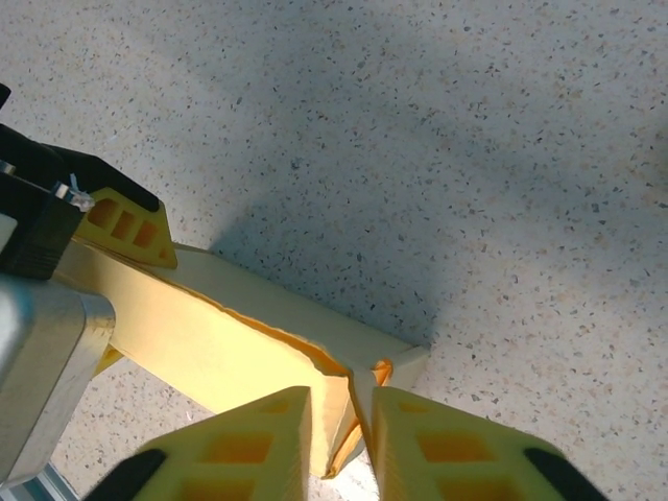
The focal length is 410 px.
<question>Lateral offset, tool tip to the pale yellow paper box at <221, 333>?
A: 1.6 inches left
B: 1.6 inches right</question>
<answer>A</answer>
<question>How far in front of the end effector tip, along its axis, is the pale yellow paper box at <221, 333>?
A: 1.6 inches
B: 1.0 inches</question>
<answer>A</answer>
